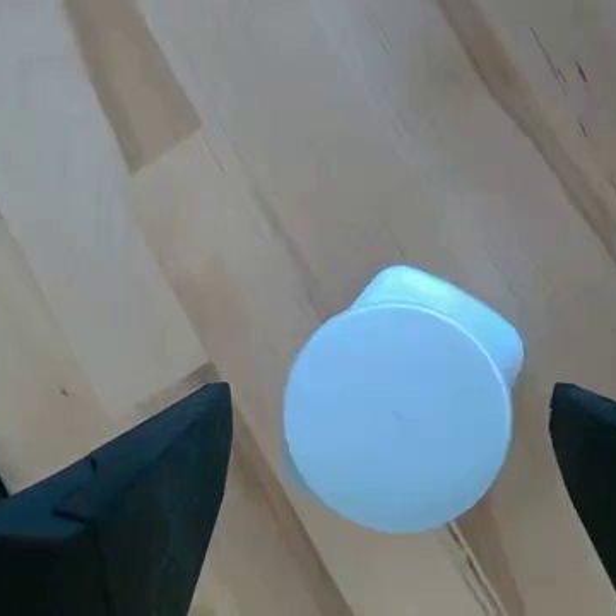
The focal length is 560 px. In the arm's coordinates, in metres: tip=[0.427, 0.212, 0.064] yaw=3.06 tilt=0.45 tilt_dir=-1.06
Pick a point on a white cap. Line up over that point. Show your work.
White cap: at (397, 420)
Going straight down, the gripper lands at: (401, 403)
Gap right in the image ≈ 0.002 m
Gap up in the image ≈ 0.000 m
Image right, in the arm's axes = (cos(yaw), sin(yaw)) = (cos(3.06), sin(3.06)) = (-0.997, 0.082)
Image up, in the arm's axes = (-sin(yaw), cos(yaw)) = (-0.082, -0.997)
Move = gap right × image right + gap up × image up = 0.002 × (-0.997, 0.082) + 0.000 × (-0.082, -0.997) = (-0.002, 0.000) m
New position = tip + move = (0.427, 0.212) + (-0.002, 0.000) = (0.425, 0.212) m
Length of the move = √((-0.002)² + 0.000²) = 0.002 m
Lined up before the move (within 0.02 m)? 0.002 < 0.02, so yes
